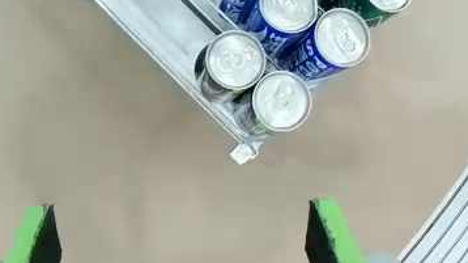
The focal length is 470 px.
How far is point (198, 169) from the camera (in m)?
0.503
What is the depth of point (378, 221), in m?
0.497
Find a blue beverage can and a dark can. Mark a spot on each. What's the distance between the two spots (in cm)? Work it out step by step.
Blue beverage can: pixel (336, 43), depth ≈ 38.8 cm
Dark can: pixel (229, 67), depth ≈ 39.9 cm
Offset across the image ≈ 9.4 cm
Depth offset = 39.9 - 38.8 = 1.1 cm
Straight-line distance = √(offset across the image² + depth offset²) = √(9.4² + 1.1²) = 9.5 cm
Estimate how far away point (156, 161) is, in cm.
50.3
